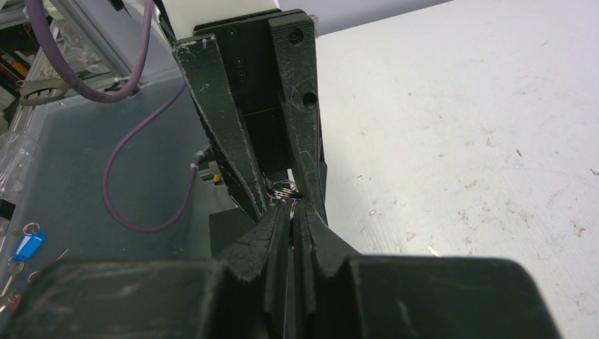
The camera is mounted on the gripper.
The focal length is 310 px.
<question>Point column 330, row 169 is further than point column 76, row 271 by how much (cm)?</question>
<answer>45.9</answer>
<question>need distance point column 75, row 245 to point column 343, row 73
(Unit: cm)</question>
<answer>56.2</answer>
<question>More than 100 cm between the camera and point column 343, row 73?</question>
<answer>no</answer>
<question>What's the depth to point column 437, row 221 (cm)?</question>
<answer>42.0</answer>
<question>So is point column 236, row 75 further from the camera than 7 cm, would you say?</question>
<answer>yes</answer>
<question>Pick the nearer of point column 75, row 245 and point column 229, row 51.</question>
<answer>point column 229, row 51</answer>
